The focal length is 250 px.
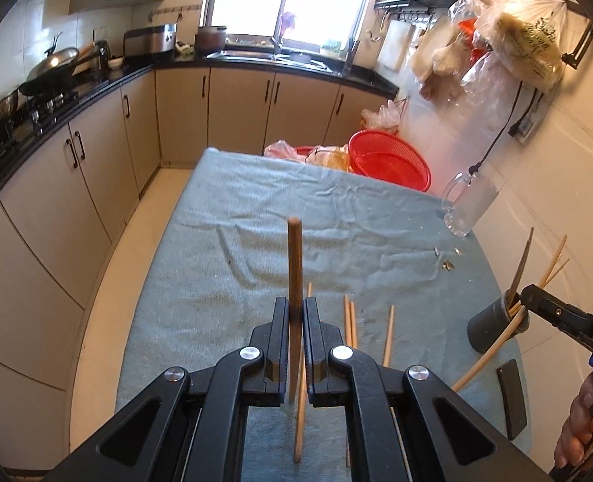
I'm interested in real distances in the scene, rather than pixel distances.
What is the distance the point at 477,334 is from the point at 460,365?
6.4 cm

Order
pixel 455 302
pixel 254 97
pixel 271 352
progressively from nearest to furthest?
pixel 271 352, pixel 455 302, pixel 254 97

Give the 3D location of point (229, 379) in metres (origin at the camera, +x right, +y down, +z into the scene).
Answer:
(-0.021, 0.043, 0.065)

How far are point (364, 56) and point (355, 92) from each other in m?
0.577

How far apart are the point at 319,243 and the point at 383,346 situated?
188mm

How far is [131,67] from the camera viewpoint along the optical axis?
877 mm

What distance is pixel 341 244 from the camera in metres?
0.407

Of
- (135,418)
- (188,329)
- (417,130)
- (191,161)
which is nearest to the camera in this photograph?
(135,418)

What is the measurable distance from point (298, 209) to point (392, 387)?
39.0cm

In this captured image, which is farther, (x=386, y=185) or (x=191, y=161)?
(x=191, y=161)

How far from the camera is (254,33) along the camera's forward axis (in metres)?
1.335

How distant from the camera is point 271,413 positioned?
0.220 metres

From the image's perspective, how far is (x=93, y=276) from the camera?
84.3cm

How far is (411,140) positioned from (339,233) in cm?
93.7

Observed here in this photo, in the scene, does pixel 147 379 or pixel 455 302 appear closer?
pixel 147 379

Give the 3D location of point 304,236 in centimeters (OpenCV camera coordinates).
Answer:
(1.3, -0.7, 40.0)

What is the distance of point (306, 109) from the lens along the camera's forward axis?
4.196ft

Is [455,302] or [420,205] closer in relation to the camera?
[455,302]

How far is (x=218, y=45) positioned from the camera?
1.205 m

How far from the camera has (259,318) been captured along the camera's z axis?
293mm

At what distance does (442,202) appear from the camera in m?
0.592

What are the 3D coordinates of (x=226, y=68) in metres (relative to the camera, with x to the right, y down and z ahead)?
(-0.382, -0.941, 1.061)

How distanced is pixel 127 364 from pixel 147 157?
1454 mm
